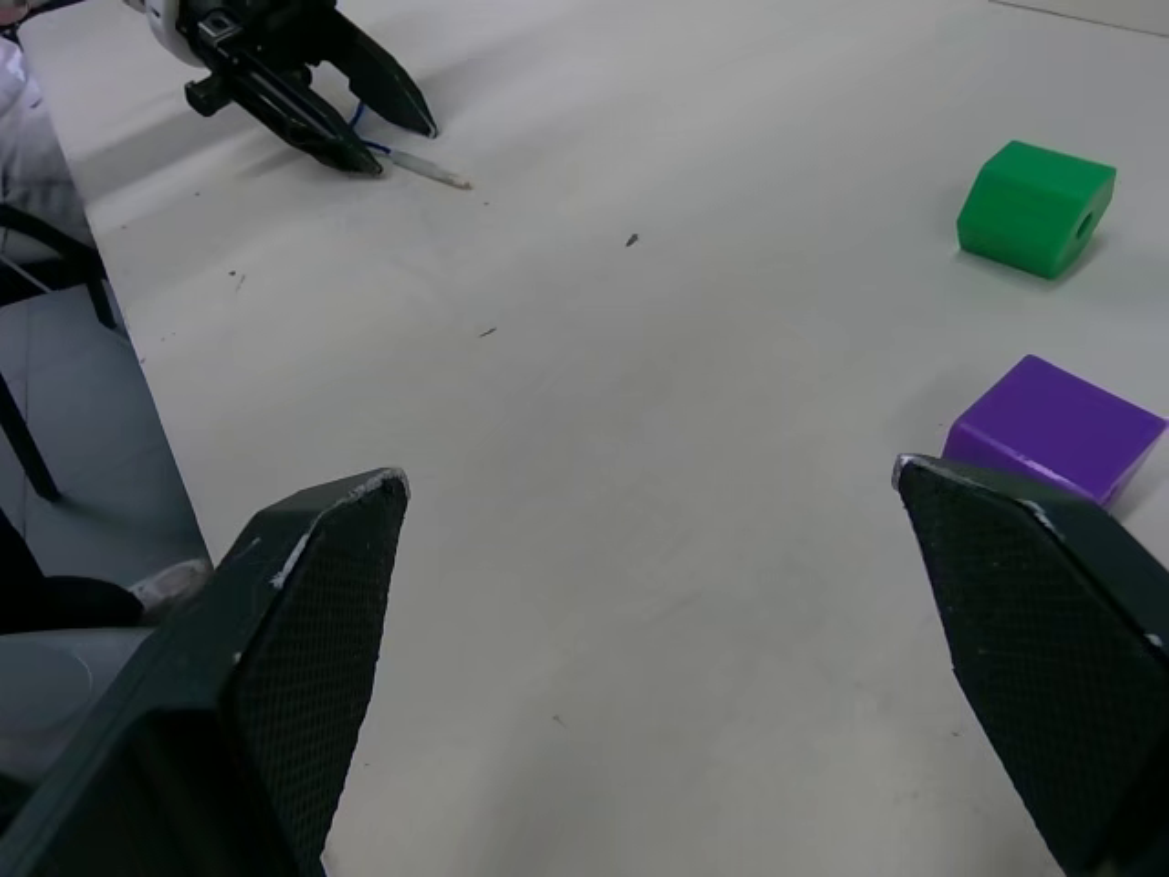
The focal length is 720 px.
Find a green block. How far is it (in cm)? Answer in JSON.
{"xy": [1034, 207], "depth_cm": 19.0}
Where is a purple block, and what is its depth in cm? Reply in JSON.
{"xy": [1056, 426], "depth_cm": 13.9}
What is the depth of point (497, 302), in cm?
24.1
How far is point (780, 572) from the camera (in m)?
0.16
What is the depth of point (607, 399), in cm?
20.1
